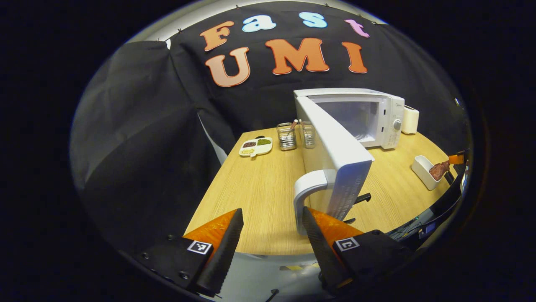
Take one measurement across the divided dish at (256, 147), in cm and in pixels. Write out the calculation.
True size ≈ 17.3 cm
Edges: (239, 151), (272, 142)
Apparent size = √((272 − 239)² + (151 − 142)²) = 34 px
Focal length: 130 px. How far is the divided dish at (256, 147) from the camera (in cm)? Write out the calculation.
Depth = focal length × true size ÷ apparent size = 130 × 17.3 ÷ 34 = 66.1 cm
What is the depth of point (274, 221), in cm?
28.6
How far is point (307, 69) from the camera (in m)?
0.65
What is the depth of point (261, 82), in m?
0.76
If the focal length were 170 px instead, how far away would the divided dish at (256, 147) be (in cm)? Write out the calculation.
Depth = focal length × true size ÷ apparent size = 170 × 17.3 ÷ 34 = 86.5 cm
